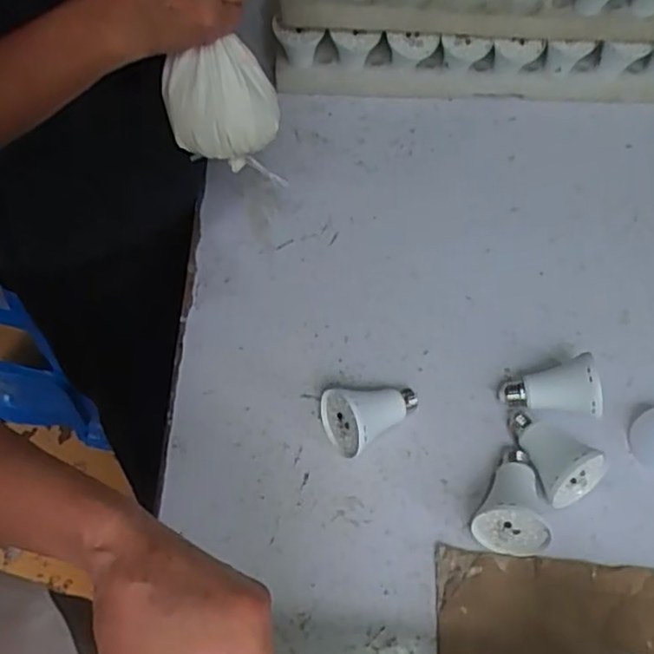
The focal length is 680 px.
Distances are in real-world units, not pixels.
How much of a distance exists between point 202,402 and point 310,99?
0.47 meters

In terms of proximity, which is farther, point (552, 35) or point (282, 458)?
point (552, 35)

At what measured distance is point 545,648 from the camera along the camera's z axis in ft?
1.86

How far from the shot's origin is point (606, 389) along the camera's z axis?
0.69 m

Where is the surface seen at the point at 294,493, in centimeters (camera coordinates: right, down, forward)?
(-3.0, 15.5, 62.9)

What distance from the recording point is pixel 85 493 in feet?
1.08

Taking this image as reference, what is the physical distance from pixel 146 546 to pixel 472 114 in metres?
0.79

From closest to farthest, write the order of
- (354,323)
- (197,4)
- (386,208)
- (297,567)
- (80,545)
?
(80,545) < (197,4) < (297,567) < (354,323) < (386,208)

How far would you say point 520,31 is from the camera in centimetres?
88.2

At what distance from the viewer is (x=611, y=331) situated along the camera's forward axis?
29.50 inches

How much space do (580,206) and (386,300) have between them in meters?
0.29

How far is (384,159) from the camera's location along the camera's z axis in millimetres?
878

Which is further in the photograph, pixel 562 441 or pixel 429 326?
pixel 429 326

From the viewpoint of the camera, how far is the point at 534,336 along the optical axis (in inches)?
28.80

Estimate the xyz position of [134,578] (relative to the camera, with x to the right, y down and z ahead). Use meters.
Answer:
(-0.086, 0.113, 0.304)

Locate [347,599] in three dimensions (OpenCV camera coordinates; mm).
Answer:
(17, 234, 579)

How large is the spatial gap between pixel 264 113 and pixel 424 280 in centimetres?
33.2

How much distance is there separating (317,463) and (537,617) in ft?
0.76

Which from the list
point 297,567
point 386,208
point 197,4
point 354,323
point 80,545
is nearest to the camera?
point 80,545

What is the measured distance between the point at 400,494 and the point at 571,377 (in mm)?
200

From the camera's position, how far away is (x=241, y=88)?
485mm

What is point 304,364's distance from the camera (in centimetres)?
70.3

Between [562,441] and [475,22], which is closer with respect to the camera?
[562,441]
